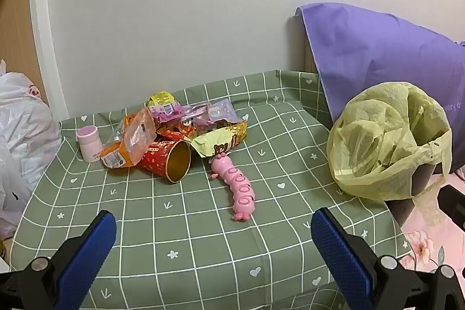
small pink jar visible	yes
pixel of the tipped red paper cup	(171,160)
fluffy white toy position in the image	not found
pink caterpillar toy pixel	(238,189)
